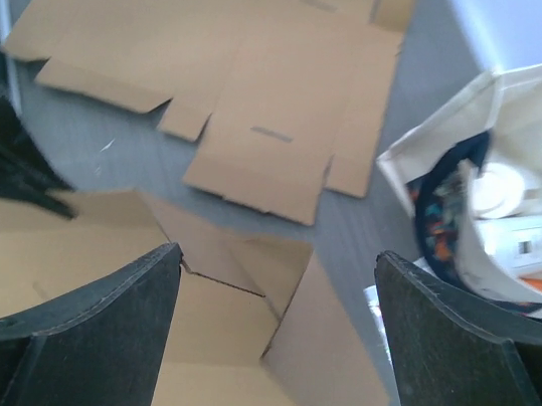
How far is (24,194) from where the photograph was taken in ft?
0.700

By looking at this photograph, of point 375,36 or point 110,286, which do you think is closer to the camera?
point 110,286

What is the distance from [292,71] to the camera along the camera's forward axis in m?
0.597

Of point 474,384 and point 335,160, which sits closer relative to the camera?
point 474,384

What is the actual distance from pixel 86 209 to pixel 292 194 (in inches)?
12.46

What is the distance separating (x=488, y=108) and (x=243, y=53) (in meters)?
0.376

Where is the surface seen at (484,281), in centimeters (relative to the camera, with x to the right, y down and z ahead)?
(19.6, 7.3, 35.2)

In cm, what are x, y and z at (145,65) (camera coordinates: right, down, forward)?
(-18.0, -19.7, 57.2)

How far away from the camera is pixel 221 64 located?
23.12 inches

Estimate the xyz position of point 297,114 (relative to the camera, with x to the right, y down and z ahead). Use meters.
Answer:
(0.039, -0.130, 0.576)

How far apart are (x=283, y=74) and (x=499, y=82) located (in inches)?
13.20

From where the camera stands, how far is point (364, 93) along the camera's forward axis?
23.55 inches

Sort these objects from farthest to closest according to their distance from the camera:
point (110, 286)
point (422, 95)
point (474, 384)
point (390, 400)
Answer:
point (422, 95) > point (390, 400) > point (110, 286) > point (474, 384)

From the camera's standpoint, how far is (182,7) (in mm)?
611

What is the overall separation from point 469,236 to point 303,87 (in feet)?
1.141

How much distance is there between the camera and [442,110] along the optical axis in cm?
39.9

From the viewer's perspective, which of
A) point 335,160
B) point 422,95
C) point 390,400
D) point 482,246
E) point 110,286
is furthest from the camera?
point 422,95

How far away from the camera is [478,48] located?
25.67 inches

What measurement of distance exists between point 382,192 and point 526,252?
193mm

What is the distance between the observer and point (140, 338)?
109 millimetres

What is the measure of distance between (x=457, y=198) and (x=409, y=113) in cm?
21.3

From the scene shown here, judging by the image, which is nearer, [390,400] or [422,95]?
[390,400]

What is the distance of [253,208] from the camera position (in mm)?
522
